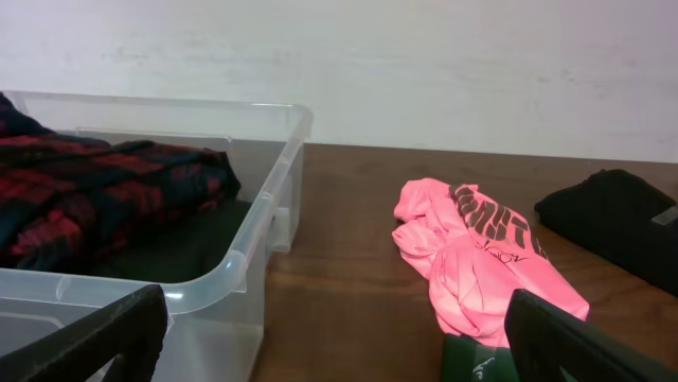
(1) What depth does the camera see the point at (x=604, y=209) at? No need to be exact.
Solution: 38 centimetres
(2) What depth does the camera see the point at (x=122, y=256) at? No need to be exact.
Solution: 26 centimetres
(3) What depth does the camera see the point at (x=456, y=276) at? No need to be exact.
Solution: 30 centimetres
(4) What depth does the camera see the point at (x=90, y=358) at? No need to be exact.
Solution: 7 centimetres
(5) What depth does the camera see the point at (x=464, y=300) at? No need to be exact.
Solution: 28 centimetres
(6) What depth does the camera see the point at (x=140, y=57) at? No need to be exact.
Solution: 58 centimetres
